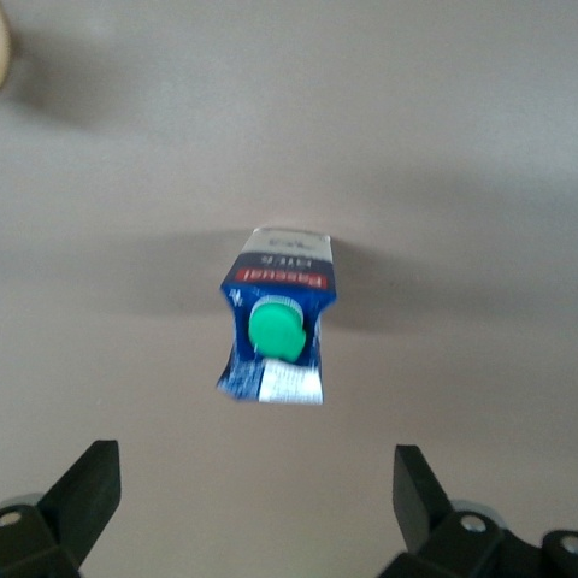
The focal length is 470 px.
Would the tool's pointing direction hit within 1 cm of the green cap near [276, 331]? Nope.
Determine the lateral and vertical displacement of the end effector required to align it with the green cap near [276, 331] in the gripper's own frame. Right: 0.4 cm, then up: 3.1 cm.
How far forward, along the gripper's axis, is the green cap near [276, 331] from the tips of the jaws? Approximately 11.2 cm.
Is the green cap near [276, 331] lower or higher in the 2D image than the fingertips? Higher.
